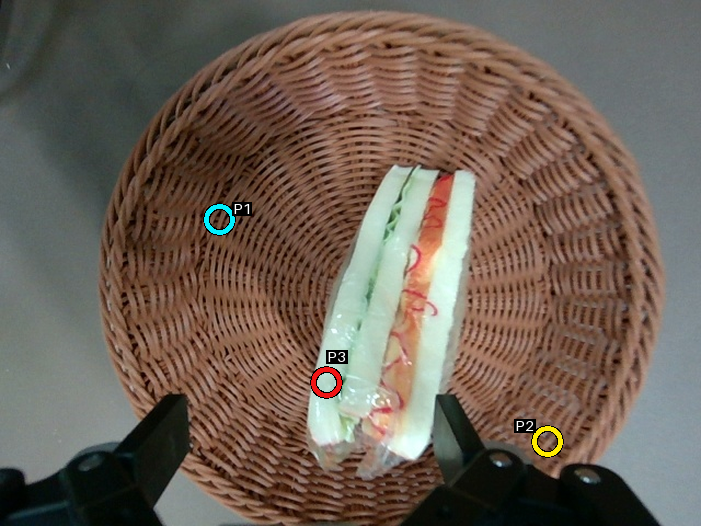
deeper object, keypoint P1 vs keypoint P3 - keypoint P1
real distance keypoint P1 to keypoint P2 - 9in
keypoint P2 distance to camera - 10in
